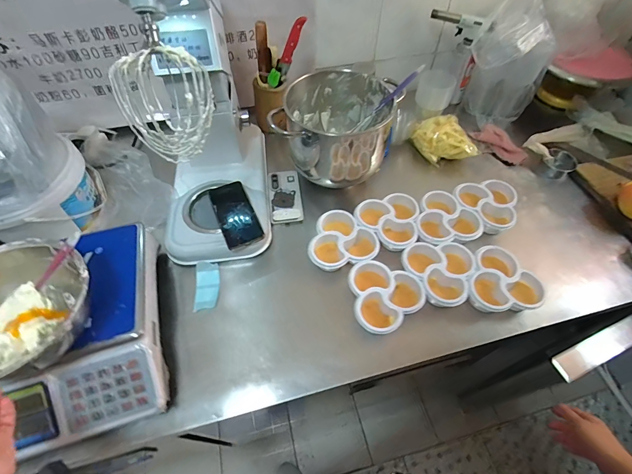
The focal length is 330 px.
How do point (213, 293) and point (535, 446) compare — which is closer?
point (213, 293)

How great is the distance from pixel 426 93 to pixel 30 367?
999 mm

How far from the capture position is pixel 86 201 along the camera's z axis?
0.71m

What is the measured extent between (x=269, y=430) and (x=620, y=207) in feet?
3.99

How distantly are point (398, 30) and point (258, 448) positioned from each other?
146.2 centimetres

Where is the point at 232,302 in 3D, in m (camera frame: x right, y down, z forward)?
(-0.164, 0.129, 0.651)

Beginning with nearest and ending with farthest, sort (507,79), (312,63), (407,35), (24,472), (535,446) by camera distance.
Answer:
1. (24,472)
2. (507,79)
3. (312,63)
4. (407,35)
5. (535,446)

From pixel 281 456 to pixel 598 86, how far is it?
4.825 ft

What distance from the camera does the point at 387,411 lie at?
1.21 meters

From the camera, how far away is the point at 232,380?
22.90 inches

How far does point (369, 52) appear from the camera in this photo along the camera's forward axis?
3.052 feet

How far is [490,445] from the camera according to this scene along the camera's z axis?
3.740 ft

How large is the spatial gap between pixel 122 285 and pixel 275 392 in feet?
1.02

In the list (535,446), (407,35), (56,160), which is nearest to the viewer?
(56,160)

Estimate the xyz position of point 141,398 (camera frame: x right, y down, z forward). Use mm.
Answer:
(-264, 246, 508)

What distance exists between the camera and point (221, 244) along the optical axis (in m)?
0.68

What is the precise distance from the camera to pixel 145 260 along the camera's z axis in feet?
1.96

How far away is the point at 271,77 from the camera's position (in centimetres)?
81.3

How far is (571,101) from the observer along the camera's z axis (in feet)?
3.01

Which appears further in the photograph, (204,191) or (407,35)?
(407,35)

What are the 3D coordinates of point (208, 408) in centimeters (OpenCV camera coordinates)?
(-18.0, 28.8, 56.1)

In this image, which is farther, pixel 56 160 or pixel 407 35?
pixel 407 35

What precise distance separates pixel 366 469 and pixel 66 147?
4.131ft
